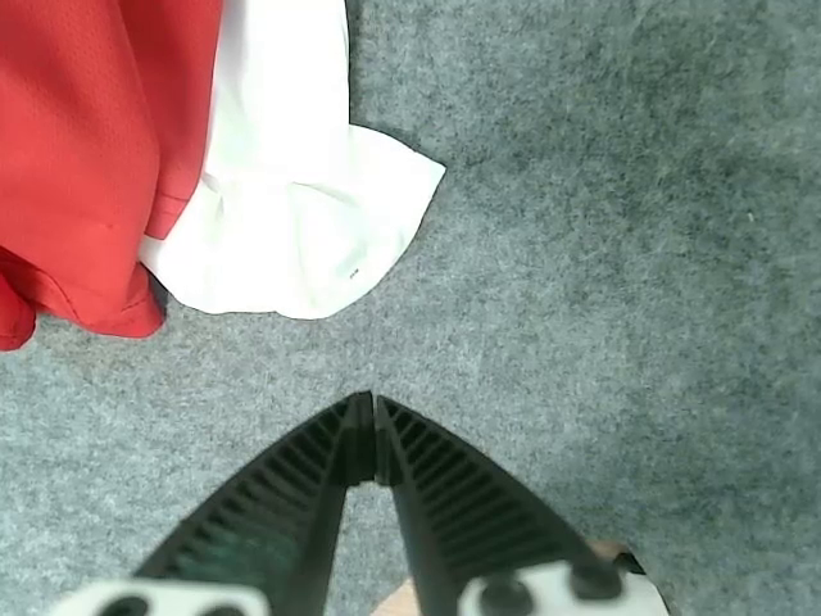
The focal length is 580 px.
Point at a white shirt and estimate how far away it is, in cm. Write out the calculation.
Pixel: (296, 218)
Edge pixels: (255, 312), (348, 50)
Span in the image = sqrt((348 - 255)**2 + (312 - 50)**2) = 278 px
Physical span ~ 9.6 cm
Depth = focal length * physical span / span in the image = 580 * 9.6 / 278 = 20.0 cm
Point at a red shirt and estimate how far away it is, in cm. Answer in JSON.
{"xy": [90, 154], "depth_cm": 15.4}
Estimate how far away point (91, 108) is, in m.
0.149
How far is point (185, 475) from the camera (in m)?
0.249
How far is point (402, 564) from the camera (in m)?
0.250
